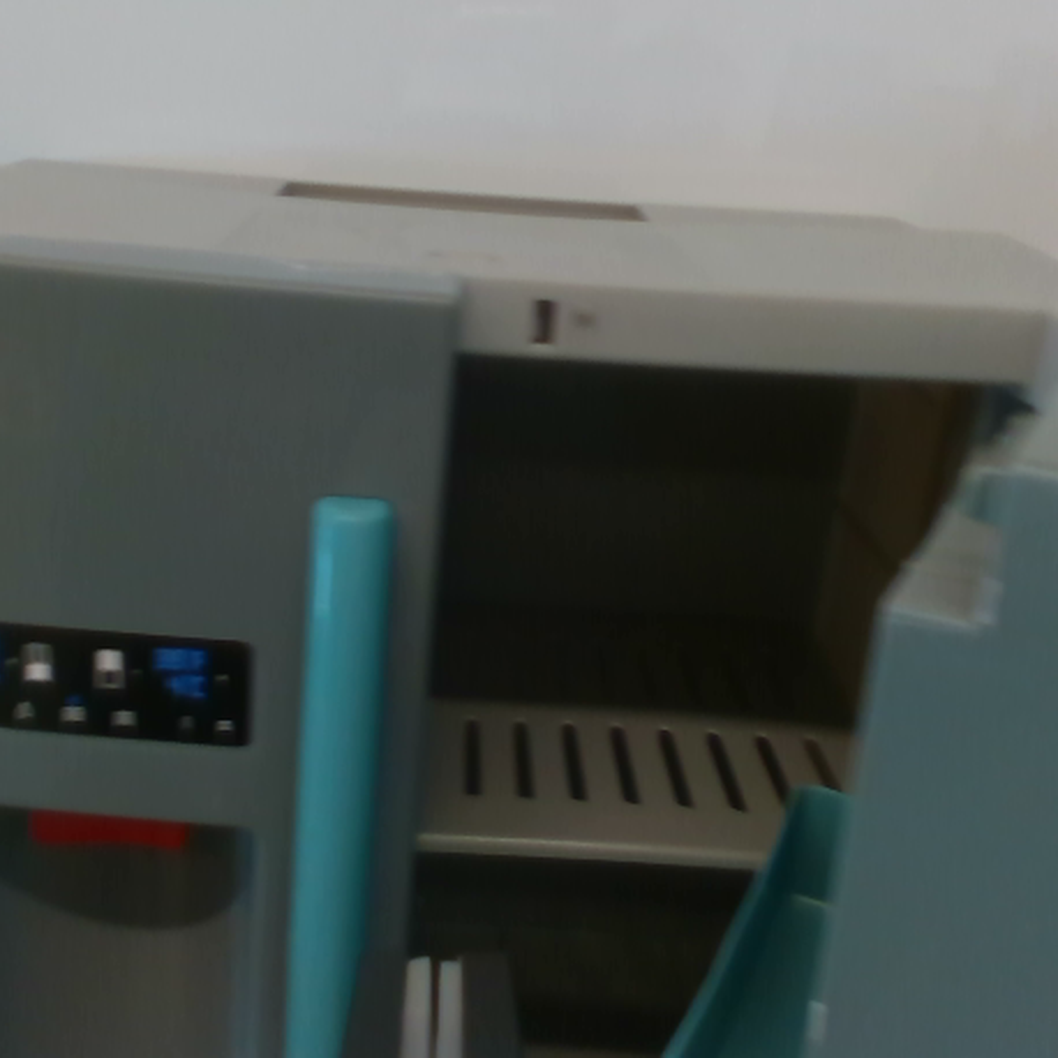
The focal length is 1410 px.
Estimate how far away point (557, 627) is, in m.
0.55
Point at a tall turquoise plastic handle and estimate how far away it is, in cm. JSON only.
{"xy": [336, 781], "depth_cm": 33.1}
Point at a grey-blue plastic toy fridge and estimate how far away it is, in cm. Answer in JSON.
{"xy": [453, 299], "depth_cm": 31.6}
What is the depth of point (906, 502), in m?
0.46
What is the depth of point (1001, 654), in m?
0.23
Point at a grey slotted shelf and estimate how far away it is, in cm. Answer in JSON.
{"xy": [624, 775], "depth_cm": 47.1}
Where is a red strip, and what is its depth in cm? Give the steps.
Position in the image: (107, 832)
Opposite edges: (28, 826), (187, 835)
Apparent size = sqrt((187 - 28)^2 + (835 - 826)^2) = 159 px
True size ≈ 4.2 cm
Distance = focal length * true size / apparent size = 1410 * 4.2 / 159 = 37.2 cm
